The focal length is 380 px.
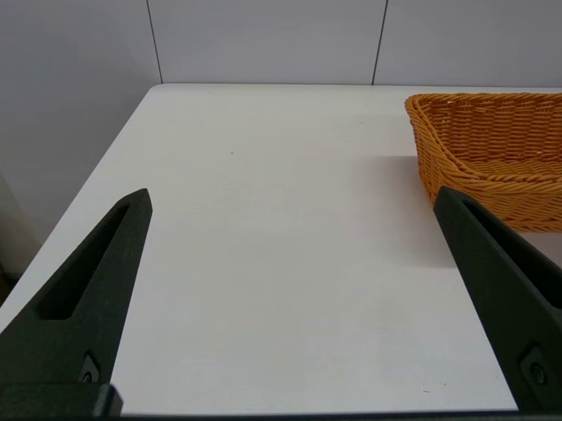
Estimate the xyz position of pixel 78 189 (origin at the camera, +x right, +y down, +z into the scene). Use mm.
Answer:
(-491, -52, 899)

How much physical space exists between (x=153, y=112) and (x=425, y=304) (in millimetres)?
502

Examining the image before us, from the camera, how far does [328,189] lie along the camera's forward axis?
0.470 m

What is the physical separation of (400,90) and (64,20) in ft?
2.025

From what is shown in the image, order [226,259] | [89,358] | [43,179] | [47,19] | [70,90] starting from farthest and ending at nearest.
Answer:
[43,179] > [70,90] > [47,19] > [226,259] > [89,358]

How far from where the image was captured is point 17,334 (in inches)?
2.67

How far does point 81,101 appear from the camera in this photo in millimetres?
749

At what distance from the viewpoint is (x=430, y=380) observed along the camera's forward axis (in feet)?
0.942

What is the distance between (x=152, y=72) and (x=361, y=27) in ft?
1.283

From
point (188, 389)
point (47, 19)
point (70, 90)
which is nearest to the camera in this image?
point (188, 389)

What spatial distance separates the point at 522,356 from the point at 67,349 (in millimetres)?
93

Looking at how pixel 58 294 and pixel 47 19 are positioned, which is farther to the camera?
pixel 47 19

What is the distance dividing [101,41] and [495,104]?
2.136ft

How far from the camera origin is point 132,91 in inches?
28.96

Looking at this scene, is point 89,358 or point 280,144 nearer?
point 89,358

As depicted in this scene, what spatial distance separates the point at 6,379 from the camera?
60mm

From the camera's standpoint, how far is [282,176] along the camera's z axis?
489 mm

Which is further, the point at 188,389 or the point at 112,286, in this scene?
the point at 188,389

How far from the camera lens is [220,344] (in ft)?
0.998

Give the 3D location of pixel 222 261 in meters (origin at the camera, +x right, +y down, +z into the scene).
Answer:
(-0.059, 0.051, 0.374)

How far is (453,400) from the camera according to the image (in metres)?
0.276

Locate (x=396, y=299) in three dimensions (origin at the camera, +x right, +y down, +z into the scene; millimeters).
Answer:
(105, 82, 346)

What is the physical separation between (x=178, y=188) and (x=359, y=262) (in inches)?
9.22
